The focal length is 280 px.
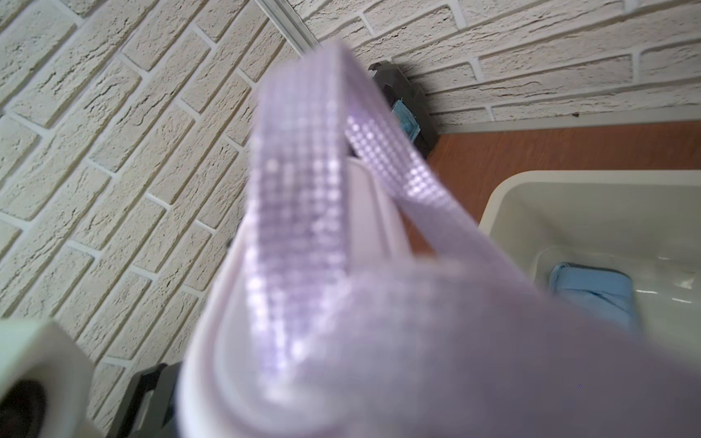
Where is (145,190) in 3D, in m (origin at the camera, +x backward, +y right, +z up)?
(-0.464, -0.360, 0.046)

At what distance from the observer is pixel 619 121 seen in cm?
37.1

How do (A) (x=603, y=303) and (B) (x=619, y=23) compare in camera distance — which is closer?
(A) (x=603, y=303)

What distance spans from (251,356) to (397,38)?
1.774ft

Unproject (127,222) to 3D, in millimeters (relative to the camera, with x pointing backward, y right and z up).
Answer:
(-456, -383, -5)

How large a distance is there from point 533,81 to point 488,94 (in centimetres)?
6.9

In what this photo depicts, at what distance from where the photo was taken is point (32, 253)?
0.390 m

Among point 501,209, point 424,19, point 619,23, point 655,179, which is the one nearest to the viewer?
point 655,179

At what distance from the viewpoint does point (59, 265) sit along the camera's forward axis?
41.0 centimetres

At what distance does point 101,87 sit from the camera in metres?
0.401

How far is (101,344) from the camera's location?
46.3cm

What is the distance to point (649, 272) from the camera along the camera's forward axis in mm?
262

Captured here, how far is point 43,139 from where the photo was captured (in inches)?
14.70

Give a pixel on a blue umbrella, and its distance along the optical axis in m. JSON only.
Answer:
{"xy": [588, 292], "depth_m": 0.281}

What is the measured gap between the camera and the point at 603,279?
0.280 metres

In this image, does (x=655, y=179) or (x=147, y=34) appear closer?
(x=655, y=179)

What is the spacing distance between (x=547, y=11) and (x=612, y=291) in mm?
304

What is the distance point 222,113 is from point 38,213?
1.018ft
